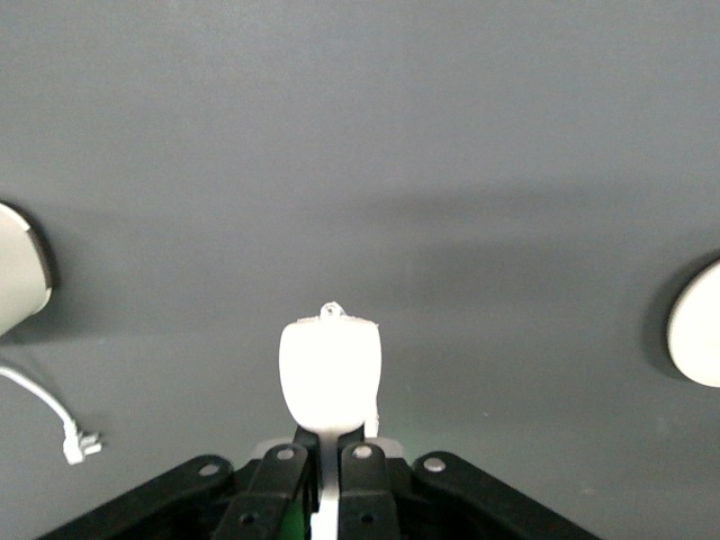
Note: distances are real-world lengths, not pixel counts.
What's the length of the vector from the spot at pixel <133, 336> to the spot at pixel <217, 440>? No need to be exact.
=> 0.19 meters.
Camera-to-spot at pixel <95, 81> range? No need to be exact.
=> 0.42 meters.
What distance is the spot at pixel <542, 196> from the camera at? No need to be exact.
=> 0.48 meters.
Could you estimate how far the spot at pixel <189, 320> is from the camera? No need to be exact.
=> 0.52 meters.
